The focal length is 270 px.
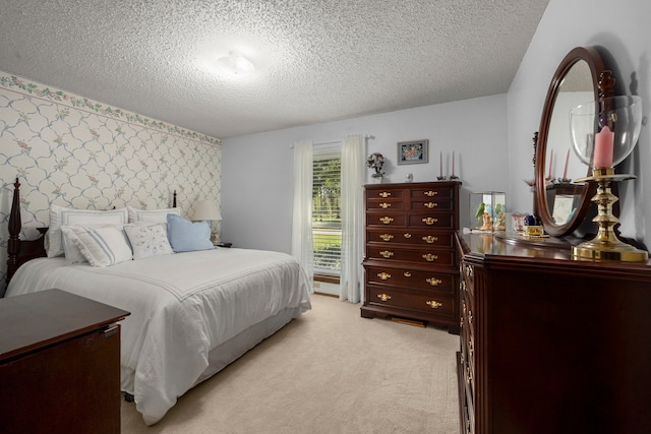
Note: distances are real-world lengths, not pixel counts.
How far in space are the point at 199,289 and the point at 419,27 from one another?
2.34 m

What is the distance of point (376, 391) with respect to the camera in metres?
1.80

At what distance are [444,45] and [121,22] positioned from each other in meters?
2.29

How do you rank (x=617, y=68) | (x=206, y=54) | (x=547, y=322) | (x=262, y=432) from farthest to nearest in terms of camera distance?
(x=206, y=54) > (x=262, y=432) > (x=617, y=68) > (x=547, y=322)

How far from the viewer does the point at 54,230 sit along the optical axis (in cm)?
258

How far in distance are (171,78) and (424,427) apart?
3.37m

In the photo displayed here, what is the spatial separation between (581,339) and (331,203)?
3284 millimetres

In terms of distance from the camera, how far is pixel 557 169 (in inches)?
50.8

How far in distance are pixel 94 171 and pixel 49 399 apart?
312 centimetres

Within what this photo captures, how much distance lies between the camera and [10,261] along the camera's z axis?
2.49 meters

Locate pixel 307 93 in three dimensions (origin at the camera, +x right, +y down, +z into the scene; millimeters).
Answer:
(-191, -1332, 2895)

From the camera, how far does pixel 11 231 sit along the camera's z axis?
2471mm

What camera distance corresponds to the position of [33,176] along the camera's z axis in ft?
8.72

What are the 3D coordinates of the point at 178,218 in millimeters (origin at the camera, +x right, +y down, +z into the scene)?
(-1782, 12, 3270)

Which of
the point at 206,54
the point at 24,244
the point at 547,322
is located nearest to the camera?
the point at 547,322

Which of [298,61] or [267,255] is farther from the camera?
[267,255]

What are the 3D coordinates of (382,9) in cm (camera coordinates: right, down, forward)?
(36, -130, 170)

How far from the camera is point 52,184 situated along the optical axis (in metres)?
2.79

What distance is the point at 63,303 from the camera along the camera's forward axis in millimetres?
1060

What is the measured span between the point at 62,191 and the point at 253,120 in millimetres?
2276

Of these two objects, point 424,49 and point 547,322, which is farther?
point 424,49

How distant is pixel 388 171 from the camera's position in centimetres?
349

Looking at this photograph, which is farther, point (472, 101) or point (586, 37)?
point (472, 101)
